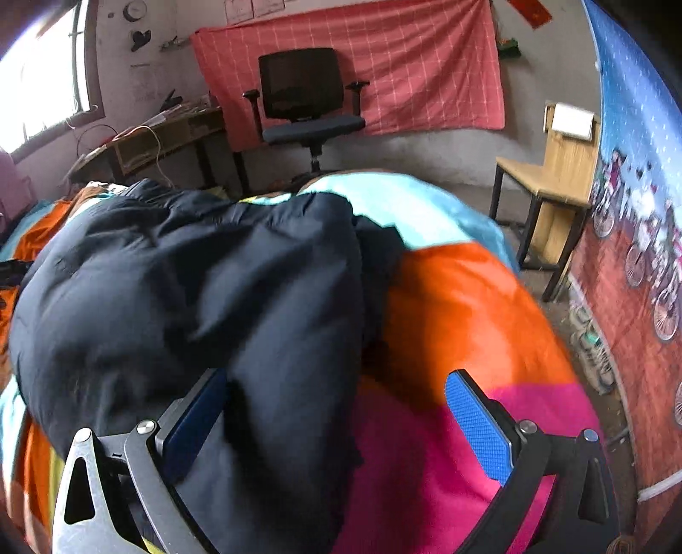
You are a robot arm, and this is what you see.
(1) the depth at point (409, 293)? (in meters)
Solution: approximately 0.205 m
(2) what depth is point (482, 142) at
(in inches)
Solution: approximately 53.2 in
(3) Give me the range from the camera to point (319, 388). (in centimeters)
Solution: approximately 10.1 cm
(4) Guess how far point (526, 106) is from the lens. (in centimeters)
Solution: approximately 107.6 cm
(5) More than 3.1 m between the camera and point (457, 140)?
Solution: no
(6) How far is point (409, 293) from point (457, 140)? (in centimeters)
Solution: approximately 170.0 cm
